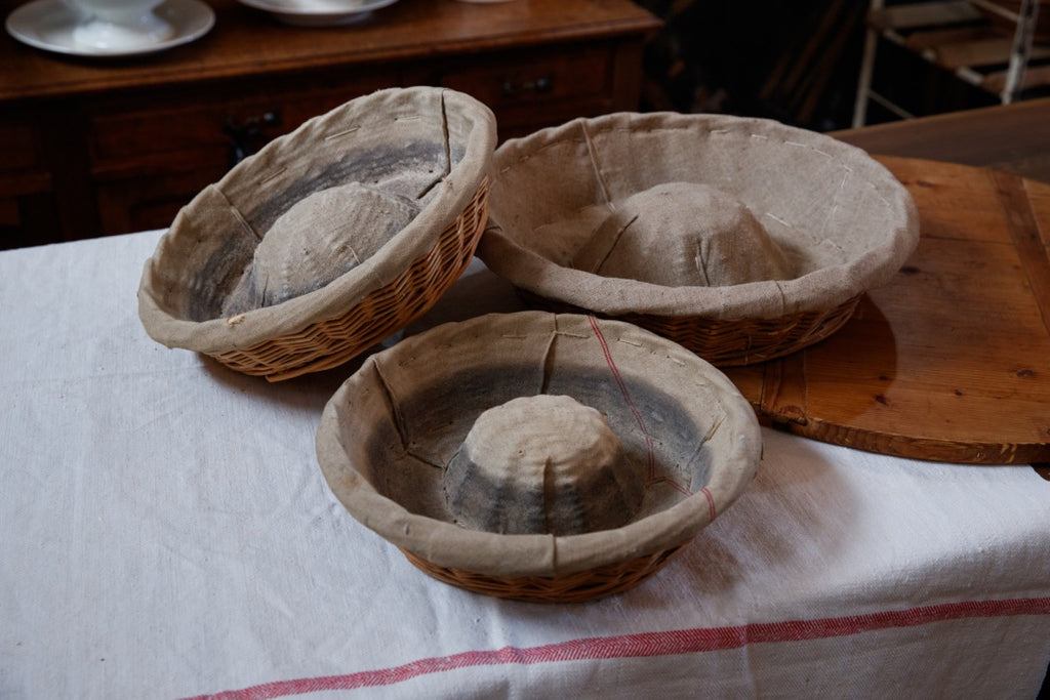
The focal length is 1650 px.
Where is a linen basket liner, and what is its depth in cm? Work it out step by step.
Position in the image: (510, 364)
Edges: (317, 437), (758, 430)
Size in the image = √((758 − 317)² + (437 − 430)²) = 441 px
Physical size ≈ 32.0 cm
Distance from the camera = focal length × physical size ÷ size in the image = 1650 × 32.0 ÷ 441 = 119.7 cm
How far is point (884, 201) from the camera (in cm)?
140.5
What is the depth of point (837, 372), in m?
1.31
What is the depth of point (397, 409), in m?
1.21
